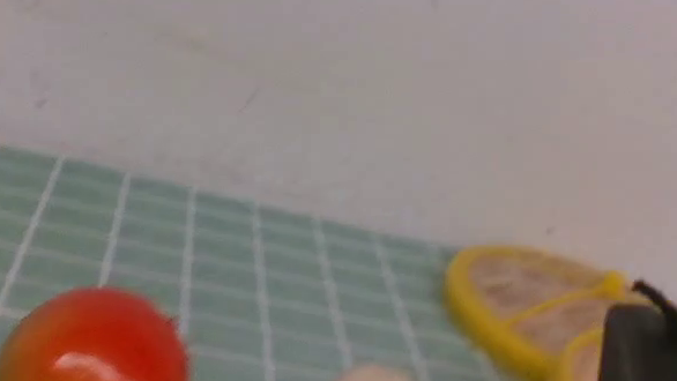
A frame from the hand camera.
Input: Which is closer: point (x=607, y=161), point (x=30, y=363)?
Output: point (x=30, y=363)
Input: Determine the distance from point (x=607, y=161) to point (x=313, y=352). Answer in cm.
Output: 32.8
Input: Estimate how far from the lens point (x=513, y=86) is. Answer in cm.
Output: 76.7
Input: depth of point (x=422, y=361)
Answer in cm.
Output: 62.2
